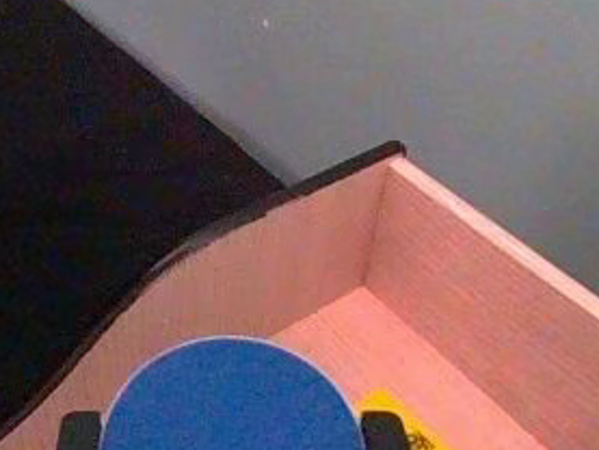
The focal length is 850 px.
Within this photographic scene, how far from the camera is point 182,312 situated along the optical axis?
0.233 m

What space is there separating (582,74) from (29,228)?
0.263 m

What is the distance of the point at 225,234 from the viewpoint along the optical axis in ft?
0.739

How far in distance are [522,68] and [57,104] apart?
0.928ft

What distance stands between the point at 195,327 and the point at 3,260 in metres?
0.194

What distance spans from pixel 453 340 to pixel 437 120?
0.420 ft

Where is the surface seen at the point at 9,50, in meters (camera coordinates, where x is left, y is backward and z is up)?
(0.188, -0.529, 0.113)

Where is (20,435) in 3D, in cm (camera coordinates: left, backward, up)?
(7.2, -21.6, -5.5)

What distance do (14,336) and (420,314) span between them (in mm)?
188

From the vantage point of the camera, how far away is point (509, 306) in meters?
0.242

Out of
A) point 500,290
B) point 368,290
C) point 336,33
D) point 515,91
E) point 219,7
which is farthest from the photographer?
point 219,7

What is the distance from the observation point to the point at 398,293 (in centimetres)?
27.9

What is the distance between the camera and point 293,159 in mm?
459

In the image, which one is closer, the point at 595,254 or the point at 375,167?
the point at 375,167

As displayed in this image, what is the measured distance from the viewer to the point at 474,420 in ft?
0.846

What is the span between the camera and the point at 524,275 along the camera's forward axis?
232mm

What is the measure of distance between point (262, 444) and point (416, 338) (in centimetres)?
13.1

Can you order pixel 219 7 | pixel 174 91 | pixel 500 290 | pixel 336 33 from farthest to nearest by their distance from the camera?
pixel 174 91 → pixel 219 7 → pixel 336 33 → pixel 500 290

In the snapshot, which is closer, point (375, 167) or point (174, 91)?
point (375, 167)

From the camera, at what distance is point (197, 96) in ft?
1.671

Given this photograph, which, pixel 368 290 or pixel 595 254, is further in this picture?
pixel 595 254

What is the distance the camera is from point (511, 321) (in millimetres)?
243

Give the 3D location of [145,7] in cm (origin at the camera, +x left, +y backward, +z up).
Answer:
(9.5, -51.2, 13.4)
